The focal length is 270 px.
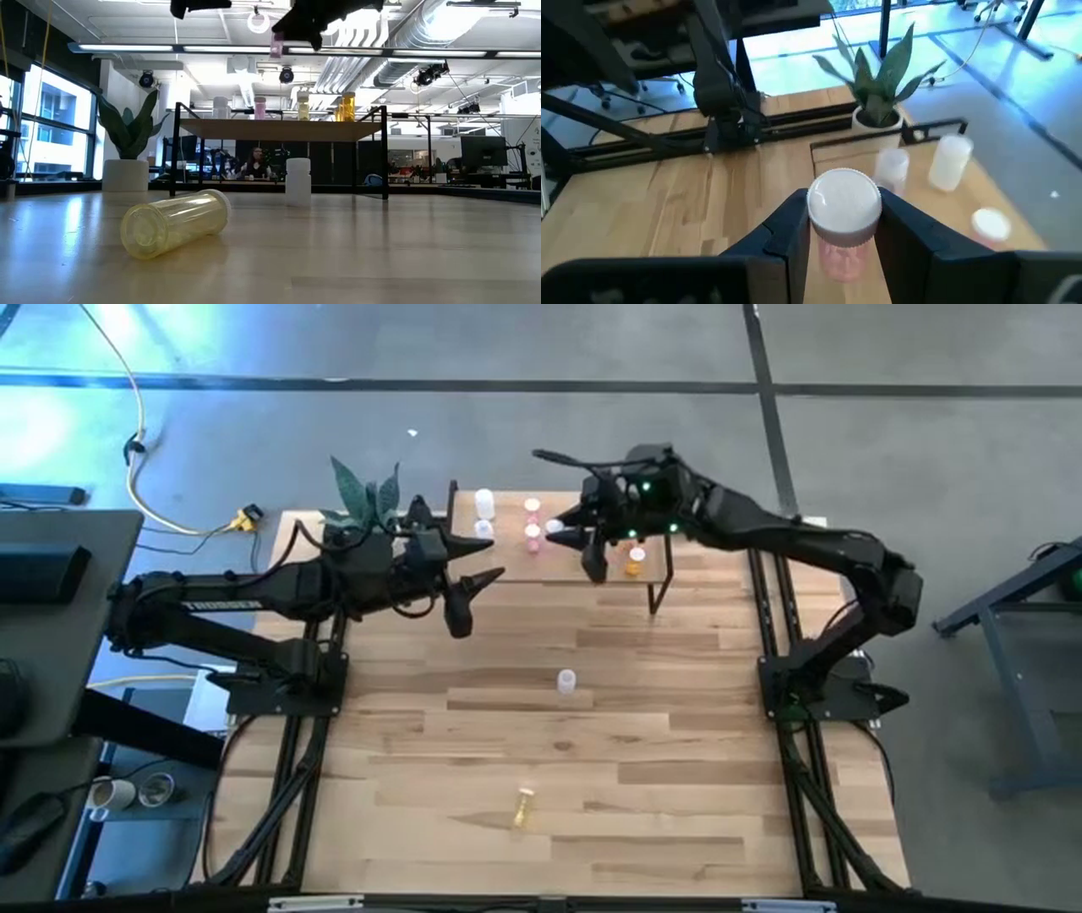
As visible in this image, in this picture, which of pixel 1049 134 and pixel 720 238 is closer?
pixel 720 238

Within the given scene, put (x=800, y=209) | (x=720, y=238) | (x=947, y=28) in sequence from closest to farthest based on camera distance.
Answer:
(x=800, y=209)
(x=720, y=238)
(x=947, y=28)

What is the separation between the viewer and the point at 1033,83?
7.085 ft

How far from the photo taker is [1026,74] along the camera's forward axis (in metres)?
2.266

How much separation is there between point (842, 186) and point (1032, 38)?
11.398ft

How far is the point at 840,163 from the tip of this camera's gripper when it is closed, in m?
0.246

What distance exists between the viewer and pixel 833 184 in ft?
0.314

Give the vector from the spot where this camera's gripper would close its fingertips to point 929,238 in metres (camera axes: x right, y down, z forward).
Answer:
(0.017, 0.002, -0.044)

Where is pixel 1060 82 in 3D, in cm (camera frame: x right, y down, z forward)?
(193.4, -56.0, 215.1)

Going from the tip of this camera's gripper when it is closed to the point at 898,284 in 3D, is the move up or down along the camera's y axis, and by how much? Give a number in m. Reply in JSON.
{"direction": "down", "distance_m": 0.019}

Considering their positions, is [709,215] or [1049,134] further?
[1049,134]

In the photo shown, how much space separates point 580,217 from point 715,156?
265 mm

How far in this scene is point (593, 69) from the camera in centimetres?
16.8

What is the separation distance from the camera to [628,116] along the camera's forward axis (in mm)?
2257

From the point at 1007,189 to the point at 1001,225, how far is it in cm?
155.9

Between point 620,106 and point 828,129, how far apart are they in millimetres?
2483

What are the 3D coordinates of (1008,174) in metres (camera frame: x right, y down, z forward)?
(1.098, 0.123, 1.551)

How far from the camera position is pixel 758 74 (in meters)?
2.637

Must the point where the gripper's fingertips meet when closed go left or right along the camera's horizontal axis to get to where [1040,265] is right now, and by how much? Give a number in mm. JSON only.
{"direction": "right", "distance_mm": 19}

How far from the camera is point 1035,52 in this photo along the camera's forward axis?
2.520 m

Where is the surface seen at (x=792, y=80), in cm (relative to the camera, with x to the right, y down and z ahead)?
(-22.0, -66.7, 250.1)

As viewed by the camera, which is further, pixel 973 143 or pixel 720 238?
pixel 973 143

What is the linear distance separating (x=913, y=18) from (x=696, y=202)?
3601 millimetres

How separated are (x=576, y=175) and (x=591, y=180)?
0.046 m

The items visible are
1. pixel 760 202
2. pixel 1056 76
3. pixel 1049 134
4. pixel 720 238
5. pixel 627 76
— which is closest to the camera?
pixel 627 76

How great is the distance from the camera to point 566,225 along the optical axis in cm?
49.9

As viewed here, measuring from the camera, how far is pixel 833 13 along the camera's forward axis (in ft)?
2.763
